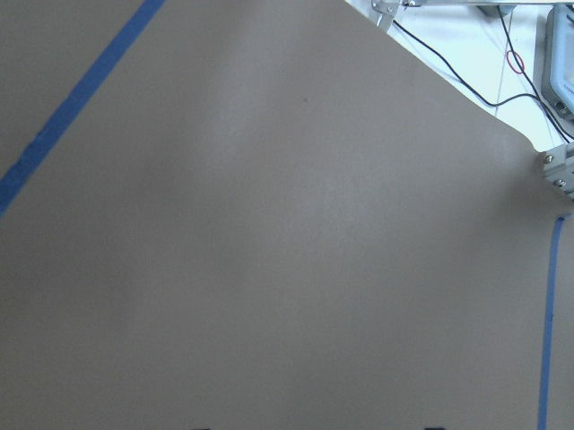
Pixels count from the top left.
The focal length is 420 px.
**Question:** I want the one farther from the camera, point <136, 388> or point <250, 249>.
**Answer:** When point <136, 388> and point <250, 249> are compared by camera distance, the farther is point <250, 249>.

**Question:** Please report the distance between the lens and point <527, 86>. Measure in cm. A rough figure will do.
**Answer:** Point <527, 86> appears at a camera distance of 66 centimetres.

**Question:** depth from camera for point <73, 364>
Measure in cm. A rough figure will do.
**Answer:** The distance from the camera to point <73, 364> is 20 centimetres.

